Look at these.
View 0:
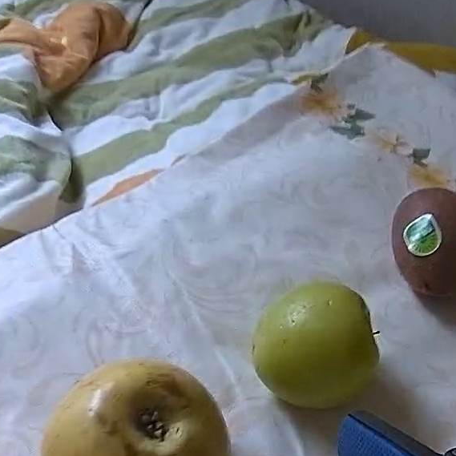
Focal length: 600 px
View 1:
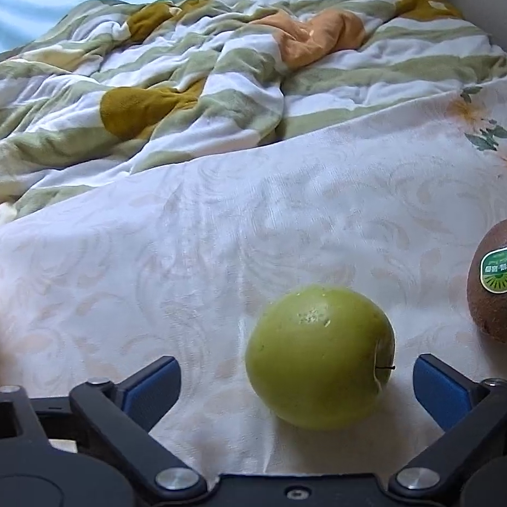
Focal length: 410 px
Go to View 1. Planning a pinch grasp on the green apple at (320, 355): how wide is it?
about 4.8 cm

